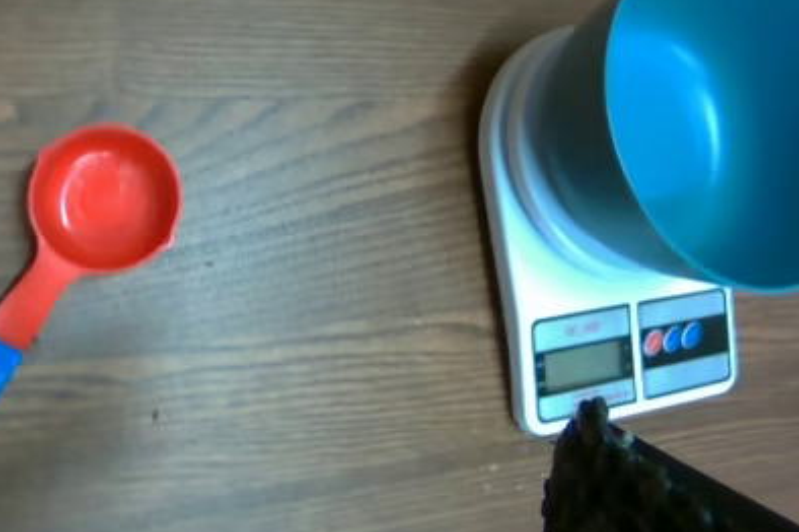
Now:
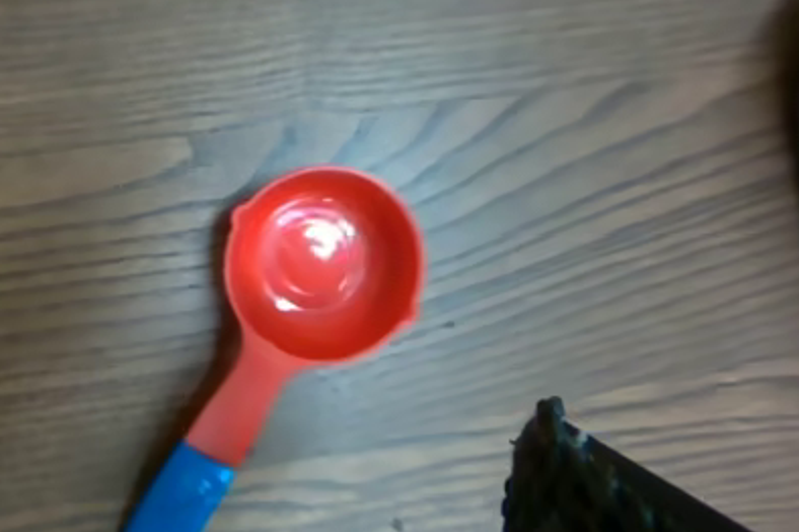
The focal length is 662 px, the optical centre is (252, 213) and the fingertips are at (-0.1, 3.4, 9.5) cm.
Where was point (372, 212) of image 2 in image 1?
[146, 163]
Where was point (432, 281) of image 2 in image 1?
[198, 229]
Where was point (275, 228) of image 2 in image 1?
[70, 167]
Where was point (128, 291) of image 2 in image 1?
out of view
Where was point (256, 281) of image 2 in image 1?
[50, 205]
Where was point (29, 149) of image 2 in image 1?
out of view
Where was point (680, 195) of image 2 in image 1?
[392, 185]
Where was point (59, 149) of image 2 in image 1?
out of view
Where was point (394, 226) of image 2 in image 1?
[162, 175]
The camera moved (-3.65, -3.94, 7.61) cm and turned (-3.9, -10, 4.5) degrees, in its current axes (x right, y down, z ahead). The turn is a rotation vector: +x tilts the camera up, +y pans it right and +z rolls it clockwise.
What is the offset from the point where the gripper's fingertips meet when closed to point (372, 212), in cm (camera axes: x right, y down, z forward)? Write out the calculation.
Same point in image 1: (146, 163)
Lens distortion: small
With the camera's turn undone = (146, 163) rotated by (3.9, 10, -4.5) degrees = (257, 122)
Shift in x = 257 - 372 = -115 px
Pixels from centre = 257 - 252 = 5 px
Depth = (focal length × move right - pixels from centre × move ahead) / shift = (662 × (-3.65) - 5 × 7.61) / (-115) = (-2416.3 - 38.05) / (-115) = -2454.35 / (-115) = 21.3 cm
Right of the camera = (x - centre x) × depth / focal length = (372 - 252) × 21.3 / 662 = 3.9 cm
Down from the camera = (y - centre y) × depth / focal length = (212 - 213) × 21.3 / 662 = 0.0 cm
Offset = (right, down, depth) - fingertips = (3.9, 0.0, 21.3) - (-0.1, 3.4, 9.5) = (4.0, -3.4, 11.8) cm
Would closing now pinch that exact spot? no
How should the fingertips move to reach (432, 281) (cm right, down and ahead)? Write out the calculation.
Same point in image 1: (198, 229)
Lens distortion: small
With the camera's turn undone = (198, 229) rotated by (3.9, 10, -4.5) degrees = (313, 183)
Shift in x = 313 - 432 = -119 px
Pixels from centre = 313 - 252 = 61 px
Depth = (focal length × move right - pixels from centre × move ahead) / shift = (662 × (-3.65) - 61 × 7.61) / (-119) = (-2416.3 - 464.21) / (-119) = -2880.51 / (-119) = 24.2 cm
Right of the camera = (x - centre x) × depth / focal length = (432 - 252) × 24.2 / 662 = 6.6 cm
Down from the camera = (y - centre y) × depth / focal length = (281 - 213) × 24.2 / 662 = 2.5 cm
Offset = (right, down, depth) - fingertips = (6.6, 2.5, 24.2) - (-0.1, 3.4, 9.5) = (6.7, -0.9, 14.7) cm
Would closing now pinch that exact spot? no
